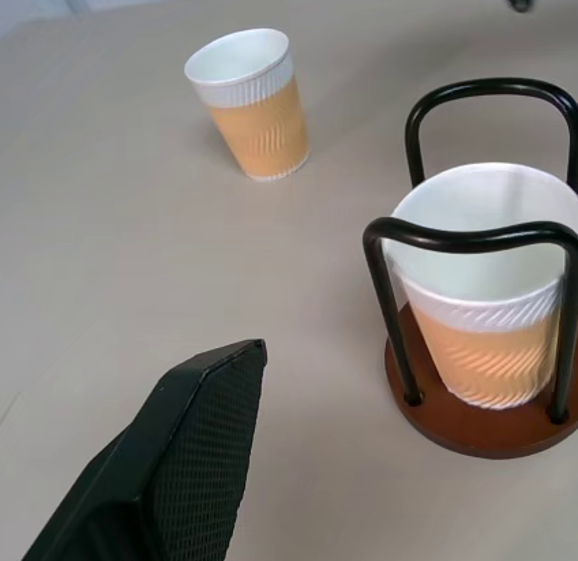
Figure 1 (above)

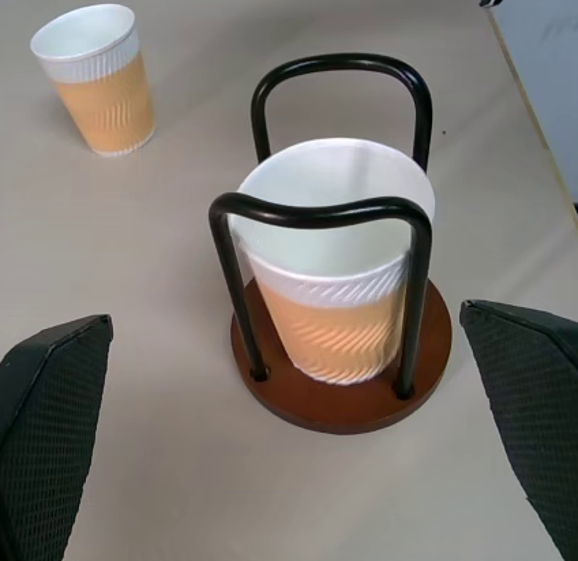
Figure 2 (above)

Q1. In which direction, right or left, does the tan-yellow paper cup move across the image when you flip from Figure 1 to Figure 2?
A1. left

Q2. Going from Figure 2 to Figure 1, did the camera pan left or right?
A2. left

